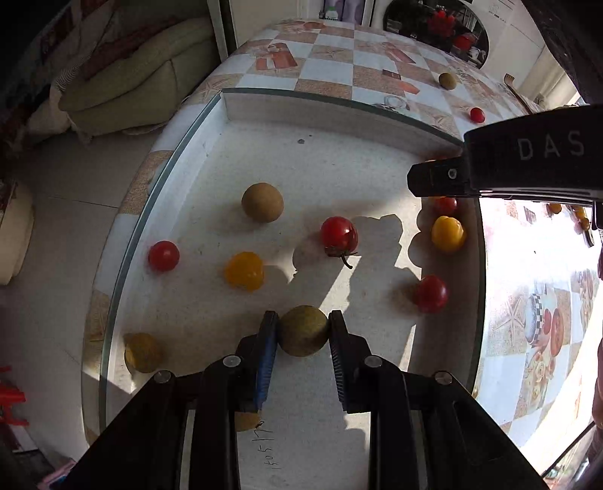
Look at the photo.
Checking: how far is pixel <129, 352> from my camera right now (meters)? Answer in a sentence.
The range from the camera to pixel <129, 352> is 0.101 m.
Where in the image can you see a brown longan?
<303, 331>
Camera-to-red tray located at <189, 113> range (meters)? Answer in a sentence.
This photo doesn't show any red tray.
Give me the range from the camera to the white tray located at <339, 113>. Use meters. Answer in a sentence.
The white tray located at <339, 113> appears at a camera distance of 0.157 m.
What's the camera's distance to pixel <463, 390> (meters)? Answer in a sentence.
Pixel <463, 390> has a depth from the camera of 0.056 m.
